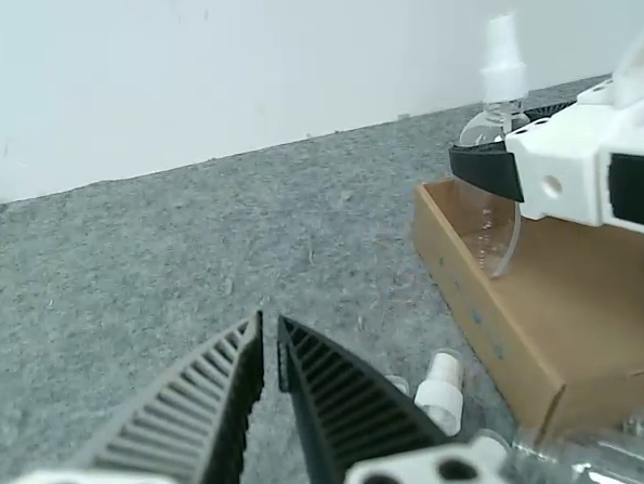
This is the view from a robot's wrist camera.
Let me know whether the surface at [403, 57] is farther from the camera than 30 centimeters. Yes.
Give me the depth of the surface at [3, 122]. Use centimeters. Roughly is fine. About 40 centimeters from the camera.
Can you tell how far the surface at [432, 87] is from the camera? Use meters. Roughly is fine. Close to 0.46 meters.
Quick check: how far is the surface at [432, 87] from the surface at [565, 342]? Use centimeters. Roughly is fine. 29 centimeters
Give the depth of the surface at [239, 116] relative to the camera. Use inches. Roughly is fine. I'd say 17 inches.
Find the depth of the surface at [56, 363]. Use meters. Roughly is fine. Roughly 0.28 meters.
